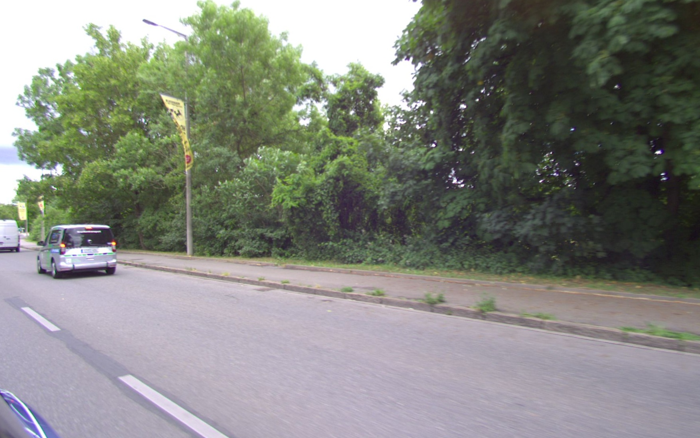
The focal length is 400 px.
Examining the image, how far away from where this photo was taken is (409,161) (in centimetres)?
1179

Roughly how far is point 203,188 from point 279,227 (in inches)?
257

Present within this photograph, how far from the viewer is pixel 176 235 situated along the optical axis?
2305 centimetres

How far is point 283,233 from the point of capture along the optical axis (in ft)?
54.9

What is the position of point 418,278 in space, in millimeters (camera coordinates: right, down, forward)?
(1725, 1457, 10001)

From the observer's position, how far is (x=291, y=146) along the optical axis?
19069 millimetres

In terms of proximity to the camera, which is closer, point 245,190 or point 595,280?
point 595,280

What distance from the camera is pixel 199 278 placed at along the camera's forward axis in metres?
12.6

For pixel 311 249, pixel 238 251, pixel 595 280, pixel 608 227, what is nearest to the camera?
pixel 595 280

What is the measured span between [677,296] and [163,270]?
15.3 metres

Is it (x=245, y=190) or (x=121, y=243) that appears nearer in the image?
(x=121, y=243)

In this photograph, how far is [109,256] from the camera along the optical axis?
1282cm

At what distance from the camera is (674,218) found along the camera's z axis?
8.67 meters

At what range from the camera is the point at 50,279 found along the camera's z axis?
40.2 ft

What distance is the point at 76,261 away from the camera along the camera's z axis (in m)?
12.2

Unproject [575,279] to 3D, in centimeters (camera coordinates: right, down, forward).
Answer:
(507, 131, 890)

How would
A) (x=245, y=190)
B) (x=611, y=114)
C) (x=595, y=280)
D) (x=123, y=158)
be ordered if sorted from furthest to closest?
(x=123, y=158)
(x=245, y=190)
(x=595, y=280)
(x=611, y=114)

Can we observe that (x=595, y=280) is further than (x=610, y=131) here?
Yes

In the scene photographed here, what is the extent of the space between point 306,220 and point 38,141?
26932mm

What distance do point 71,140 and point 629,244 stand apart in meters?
31.4

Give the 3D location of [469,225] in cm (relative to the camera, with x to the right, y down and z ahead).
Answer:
(457, 22, 1515)

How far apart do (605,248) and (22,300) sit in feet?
41.2

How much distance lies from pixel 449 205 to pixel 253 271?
6.39m
